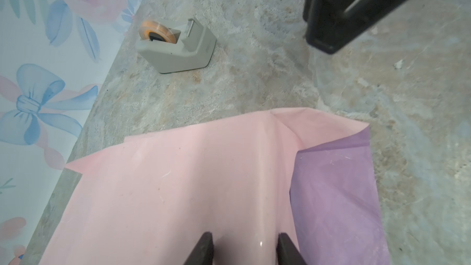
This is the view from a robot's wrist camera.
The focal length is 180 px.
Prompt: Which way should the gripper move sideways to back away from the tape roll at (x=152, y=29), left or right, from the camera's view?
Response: Right.

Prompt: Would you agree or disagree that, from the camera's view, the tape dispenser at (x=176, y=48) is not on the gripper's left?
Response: Disagree.

